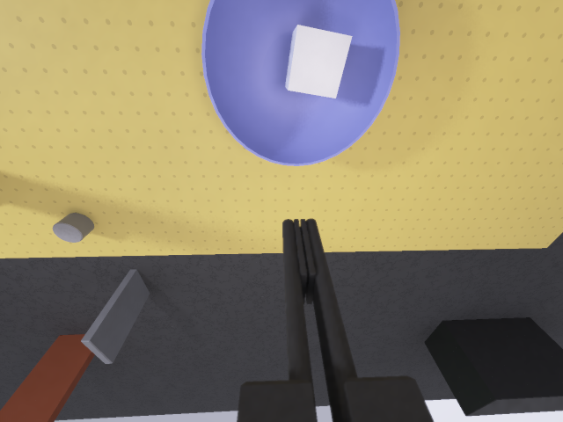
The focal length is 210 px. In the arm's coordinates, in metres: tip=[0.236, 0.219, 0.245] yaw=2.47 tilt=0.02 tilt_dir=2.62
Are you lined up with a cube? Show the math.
Cube: at (317, 61)
Where the gripper would land: (281, 132)
Error right in the picture ~ 0.034 m
Error up in the picture ~ 0.074 m
Picture right, in the arm's axes = (cos(yaw), sin(yaw)) = (cos(2.47), sin(2.47)) = (-0.783, 0.622)
Picture up, in the arm's axes = (-sin(yaw), cos(yaw)) = (-0.622, -0.783)
Move = error right * picture right + error up * picture up = 0.034 * (-0.783, 0.622) + 0.074 * (-0.622, -0.783) = (-0.073, -0.037) m
New position = tip + move = (0.236, 0.219) + (-0.073, -0.037) = (0.163, 0.182) m
Distance to move = sqrt((-0.073)**2 + (-0.037)**2) = 0.082 m
Lined up (within 0.02 m)? 0.082 >= 0.02, so no
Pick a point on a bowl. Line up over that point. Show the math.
Bowl: at (260, 68)
Where the gripper would land: (281, 132)
Error right in the picture ~ -0.022 m
Error up in the picture ~ 0.069 m
Picture right, in the arm's axes = (cos(yaw), sin(yaw)) = (cos(2.47), sin(2.47)) = (-0.783, 0.622)
Picture up, in the arm's axes = (-sin(yaw), cos(yaw)) = (-0.622, -0.783)
Move = error right * picture right + error up * picture up = -0.022 * (-0.783, 0.622) + 0.069 * (-0.622, -0.783) = (-0.026, -0.068) m
New position = tip + move = (0.236, 0.219) + (-0.026, -0.068) = (0.210, 0.151) m
Distance to move = sqrt((-0.026)**2 + (-0.068)**2) = 0.073 m
Lined up to begin with (within 0.02 m)? 0.073 >= 0.02, so no
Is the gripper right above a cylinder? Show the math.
Cylinder: at (73, 228)
Where the gripper would land: (281, 132)
Error right in the picture ~ -0.329 m
Error up in the picture ~ -0.134 m
Picture right, in the arm's axes = (cos(yaw), sin(yaw)) = (cos(2.47), sin(2.47)) = (-0.783, 0.622)
Picture up, in the arm's axes = (-sin(yaw), cos(yaw)) = (-0.622, -0.783)
Move = error right * picture right + error up * picture up = -0.329 * (-0.783, 0.622) + (-0.134) * (-0.622, -0.783) = (0.341, -0.100) m
New position = tip + move = (0.236, 0.219) + (0.341, -0.100) = (0.577, 0.119) m
Distance to move = sqrt(0.341**2 + (-0.100)**2) = 0.355 m
Lined up (within 0.02 m)? 0.355 >= 0.02, so no
